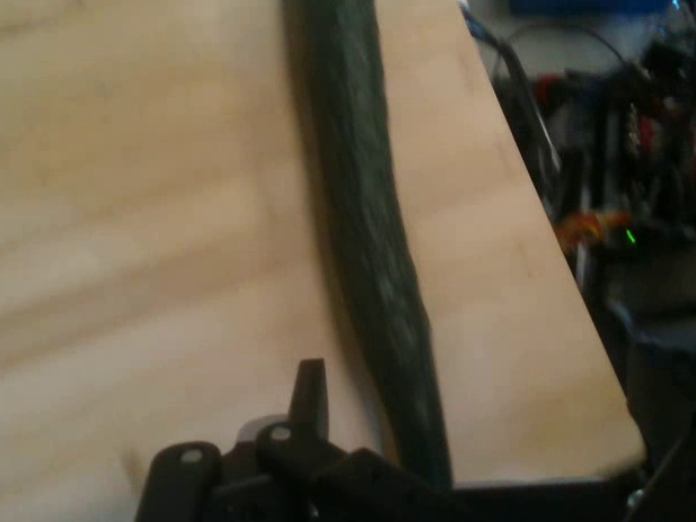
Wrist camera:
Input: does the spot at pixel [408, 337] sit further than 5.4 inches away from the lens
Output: Yes
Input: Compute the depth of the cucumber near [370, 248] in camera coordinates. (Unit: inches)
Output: 12.2
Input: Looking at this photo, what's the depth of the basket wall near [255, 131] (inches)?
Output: Not in the image
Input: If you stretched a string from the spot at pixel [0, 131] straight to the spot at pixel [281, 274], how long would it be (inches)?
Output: 5.6
